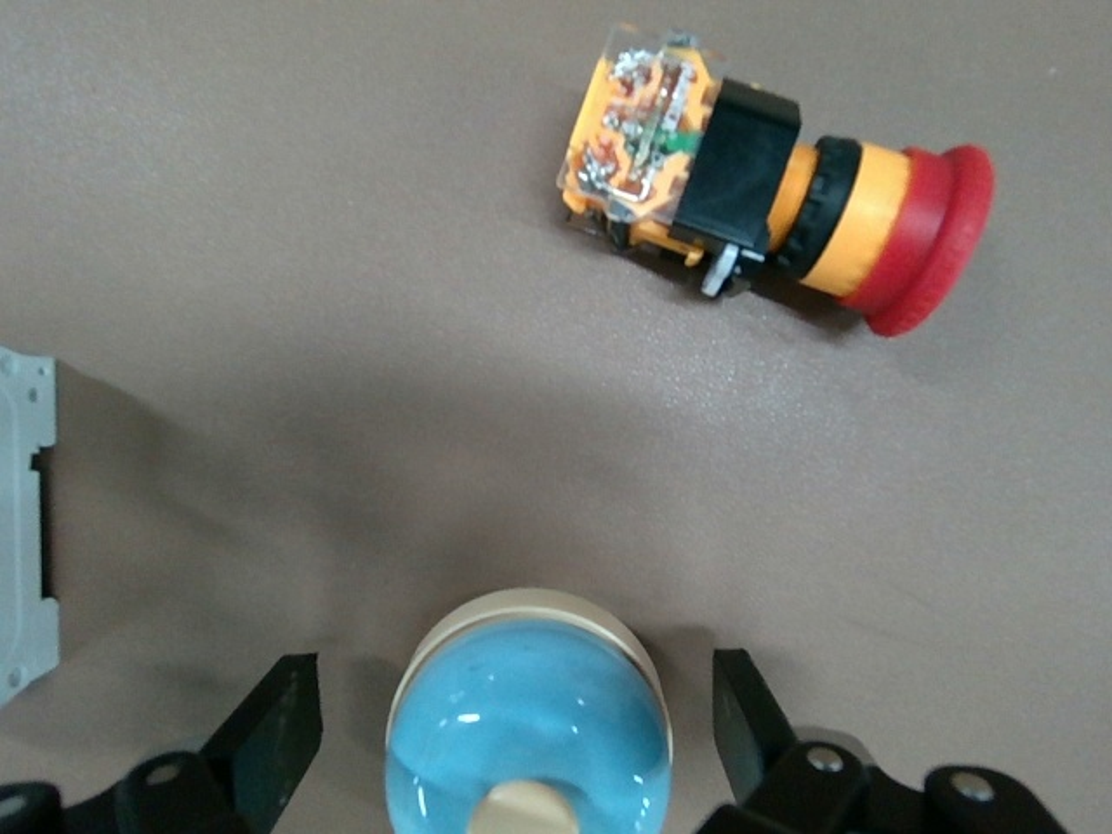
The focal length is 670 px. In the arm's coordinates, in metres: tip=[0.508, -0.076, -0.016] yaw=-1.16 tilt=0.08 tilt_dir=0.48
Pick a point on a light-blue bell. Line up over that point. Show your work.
Light-blue bell: at (530, 739)
Spot straight below the gripper: (515, 664)
Error right in the picture ≈ 0.005 m
Error up in the picture ≈ 0.002 m
Picture right, in the arm's axes = (cos(yaw), sin(yaw)) = (cos(-1.16), sin(-1.16)) = (0.399, -0.917)
Picture up, in the arm's axes = (-sin(yaw), cos(yaw)) = (0.917, 0.399)
Move = error right * picture right + error up * picture up = 0.005 * (0.399, -0.917) + 0.002 * (0.917, 0.399) = (0.004, -0.004) m
New position = tip + move = (0.508, -0.076) + (0.004, -0.004) = (0.512, -0.080) m
Distance to move = sqrt(0.004^2 + (-0.004)^2) = 0.006 m
Lined up already (within 0.02 m)? 0.006 < 0.02, so yes
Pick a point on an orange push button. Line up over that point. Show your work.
Orange push button: at (782, 183)
Spot straight below the gripper: (515, 664)
Error right in the picture ≈ 0.054 m
Error up in the picture ≈ 0.105 m
Picture right, in the arm's axes = (cos(yaw), sin(yaw)) = (cos(-1.16), sin(-1.16)) = (0.399, -0.917)
Picture up, in the arm's axes = (-sin(yaw), cos(yaw)) = (0.917, 0.399)
Move = error right * picture right + error up * picture up = 0.054 * (0.399, -0.917) + 0.105 * (0.917, 0.399) = (0.118, -0.008) m
New position = tip + move = (0.508, -0.076) + (0.118, -0.008) = (0.626, -0.084) m
Distance to move = sqrt(0.118^2 + (-0.008)^2) = 0.118 m
Lined up already (within 0.02 m)? 0.118 >= 0.02, so no
